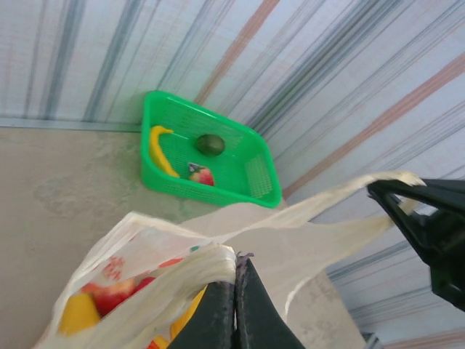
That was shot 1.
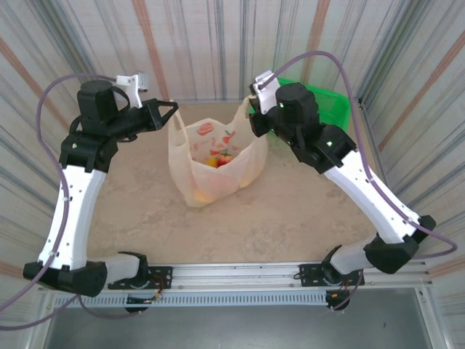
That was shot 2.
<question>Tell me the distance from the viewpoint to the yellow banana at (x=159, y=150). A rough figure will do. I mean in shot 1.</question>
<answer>Approx. 66 cm.</answer>
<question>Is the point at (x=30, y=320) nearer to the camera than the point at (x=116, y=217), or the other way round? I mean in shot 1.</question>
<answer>The point at (x=30, y=320).</answer>
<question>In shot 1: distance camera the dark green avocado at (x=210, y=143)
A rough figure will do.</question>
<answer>Approx. 76 cm.</answer>
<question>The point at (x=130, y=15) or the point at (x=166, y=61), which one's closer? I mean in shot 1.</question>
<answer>The point at (x=130, y=15).</answer>
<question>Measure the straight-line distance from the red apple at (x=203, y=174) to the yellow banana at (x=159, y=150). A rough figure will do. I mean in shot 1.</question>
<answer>Approx. 12 cm.</answer>
